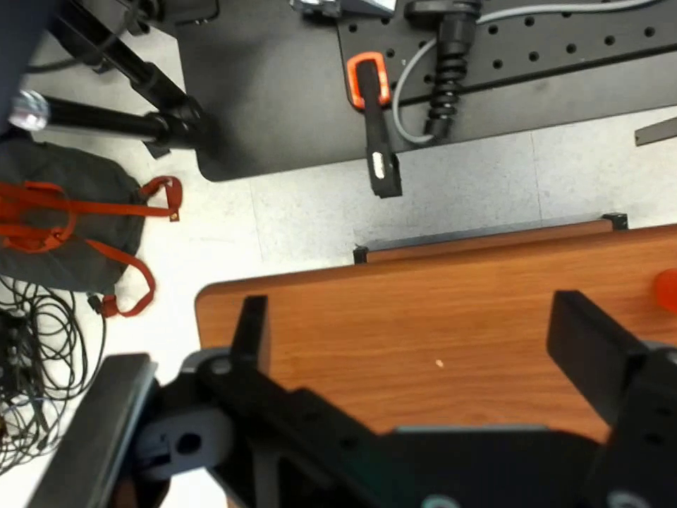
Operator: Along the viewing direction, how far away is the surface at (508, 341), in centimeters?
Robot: 38.6 cm.
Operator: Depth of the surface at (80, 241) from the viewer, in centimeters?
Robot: 119.5 cm.
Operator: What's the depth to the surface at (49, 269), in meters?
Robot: 1.161 m.
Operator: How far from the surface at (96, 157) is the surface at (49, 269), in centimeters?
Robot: 28.2 cm.
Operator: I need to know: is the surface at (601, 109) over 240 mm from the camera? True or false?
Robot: True.
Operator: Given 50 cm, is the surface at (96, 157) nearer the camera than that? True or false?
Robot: False.
